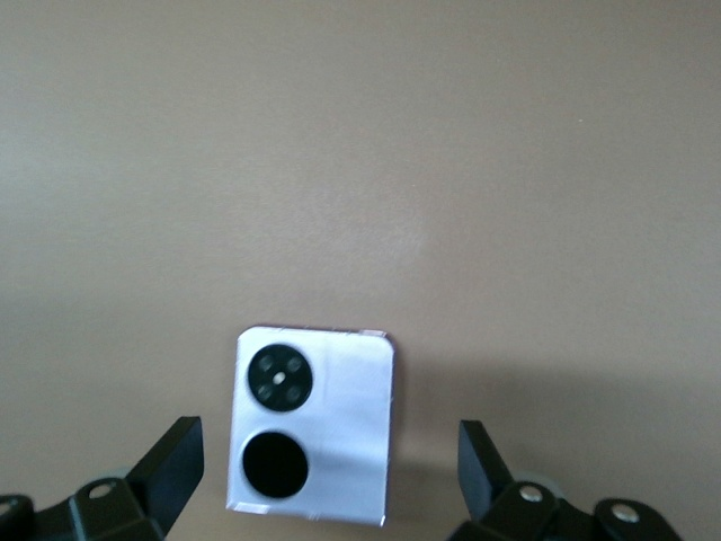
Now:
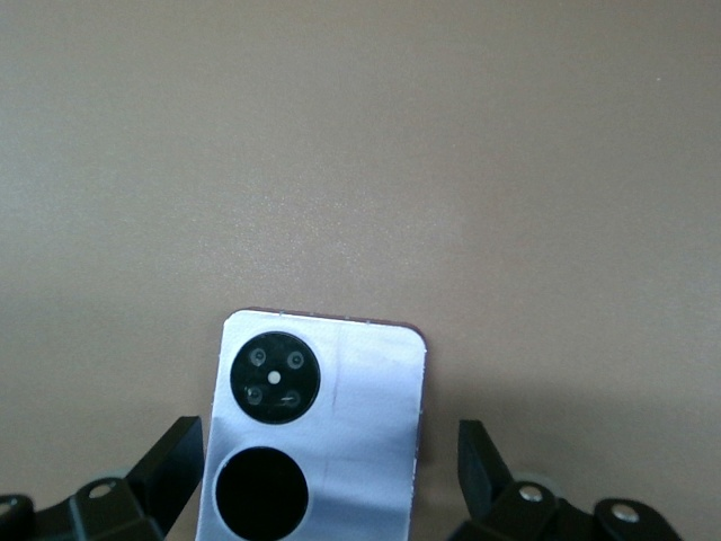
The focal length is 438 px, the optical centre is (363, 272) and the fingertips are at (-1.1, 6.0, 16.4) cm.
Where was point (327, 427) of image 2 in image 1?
[320, 414]
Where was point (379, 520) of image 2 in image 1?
[362, 483]
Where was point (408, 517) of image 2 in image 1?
[385, 479]
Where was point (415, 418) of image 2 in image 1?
[387, 405]
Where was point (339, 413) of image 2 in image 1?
[329, 403]
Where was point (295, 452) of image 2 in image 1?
[298, 433]
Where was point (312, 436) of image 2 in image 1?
[310, 421]
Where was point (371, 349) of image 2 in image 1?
[351, 354]
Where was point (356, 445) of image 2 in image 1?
[343, 427]
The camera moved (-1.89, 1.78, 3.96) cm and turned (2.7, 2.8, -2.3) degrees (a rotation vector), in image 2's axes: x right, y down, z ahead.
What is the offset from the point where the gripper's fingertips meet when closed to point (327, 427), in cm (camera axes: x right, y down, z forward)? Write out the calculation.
Match in image 1: (320, 414)
Lens distortion: small
Without the rotation = (320, 414) rotated by (-2.7, -2.8, 2.3) degrees = (291, 436)
Shift in x = 291 - 327 = -36 px
Pixels from centre = 291 - 363 = -72 px
Depth = (focal length · move right - pixels from centre · move ahead) / shift = (438 · (-1.89) - (-72) · 3.96) / (-36) = (-827.82 - (-285.12)) / (-36) = -542.7 / (-36) = 15.1 cm
Right of the camera = (x - centre x) · depth / focal length = (327 - 363) · 15.1 / 438 = -1.2 cm
Down from the camera = (y - centre y) · depth / focal length = (427 - 272) · 15.1 / 438 = 5.3 cm
From the fingertips = (right, down, depth) - fingertips = (-1.2, 5.3, 15.1) - (-1.1, 6.0, 16.4) = (-0.1, -0.7, -1.3) cm
Between the fingers? yes
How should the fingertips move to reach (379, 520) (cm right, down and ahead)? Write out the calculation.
Match in image 1: (362, 483)
Lens distortion: small
Without the rotation = (362, 483) rotated by (-2.7, -2.8, 2.3) degrees = (331, 509)
Shift in x = 331 - 379 = -48 px
Pixels from centre = 331 - 363 = -32 px
Depth = (focal length · move right - pixels from centre · move ahead) / shift = (438 · (-1.89) - (-32) · 3.96) / (-48) = (-827.82 - (-126.72)) / (-48) = -701.1 / (-48) = 14.6 cm
Right of the camera = (x - centre x) · depth / focal length = (379 - 363) · 14.6 / 438 = 0.5 cm
Down from the camera = (y - centre y) · depth / focal length = (520 - 272) · 14.6 / 438 = 8.3 cm
From the fingertips = (right, down, depth) - fingertips = (0.5, 8.3, 14.6) - (-1.1, 6.0, 16.4) = (1.6, 2.3, -1.8) cm
Between the fingers? no
